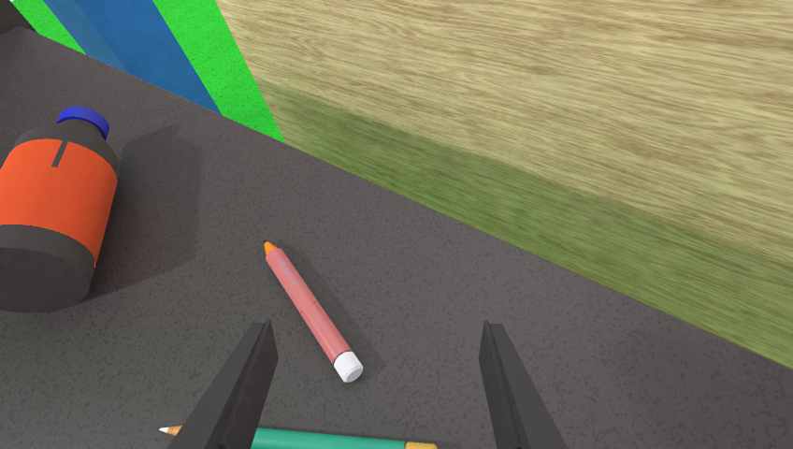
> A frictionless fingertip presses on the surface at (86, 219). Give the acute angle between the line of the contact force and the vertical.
86°
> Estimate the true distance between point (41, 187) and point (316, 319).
17.2 centimeters
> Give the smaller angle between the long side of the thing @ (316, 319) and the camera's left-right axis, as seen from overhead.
54°
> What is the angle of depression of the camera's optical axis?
50°
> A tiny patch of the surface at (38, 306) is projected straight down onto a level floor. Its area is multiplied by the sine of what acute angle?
0°
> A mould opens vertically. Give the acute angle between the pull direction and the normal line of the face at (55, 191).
48°
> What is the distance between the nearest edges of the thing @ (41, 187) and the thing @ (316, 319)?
9.4 centimeters
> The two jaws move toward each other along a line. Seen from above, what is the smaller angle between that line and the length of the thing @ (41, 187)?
75°
